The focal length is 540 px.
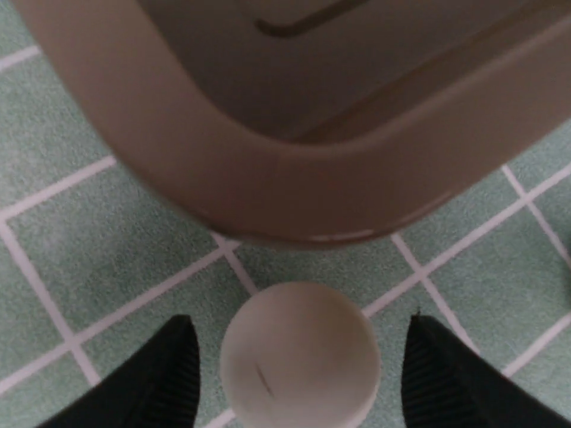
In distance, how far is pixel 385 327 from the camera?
0.578 ft

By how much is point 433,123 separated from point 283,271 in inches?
3.61

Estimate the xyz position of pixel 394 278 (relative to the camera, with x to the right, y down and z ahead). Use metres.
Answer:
(0.037, 0.022, 0.181)

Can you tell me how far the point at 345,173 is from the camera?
0.284 feet

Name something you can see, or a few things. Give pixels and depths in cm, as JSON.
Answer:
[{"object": "olive-brown plastic box", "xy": [266, 195], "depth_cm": 8.3}]

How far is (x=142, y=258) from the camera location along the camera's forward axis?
165 mm

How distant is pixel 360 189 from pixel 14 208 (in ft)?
0.388

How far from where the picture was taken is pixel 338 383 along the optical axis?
129mm

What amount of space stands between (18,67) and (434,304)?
156 mm

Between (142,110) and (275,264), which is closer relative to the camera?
(142,110)

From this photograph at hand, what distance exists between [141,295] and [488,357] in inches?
4.58

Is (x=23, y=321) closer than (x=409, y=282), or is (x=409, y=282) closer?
(x=23, y=321)

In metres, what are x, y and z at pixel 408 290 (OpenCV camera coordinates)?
(0.042, 0.026, 0.181)

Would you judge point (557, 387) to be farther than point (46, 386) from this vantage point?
Yes

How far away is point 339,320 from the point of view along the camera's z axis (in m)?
0.135

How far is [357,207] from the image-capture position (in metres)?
0.086

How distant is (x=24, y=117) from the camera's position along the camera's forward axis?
16.8 centimetres

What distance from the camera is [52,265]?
0.520ft
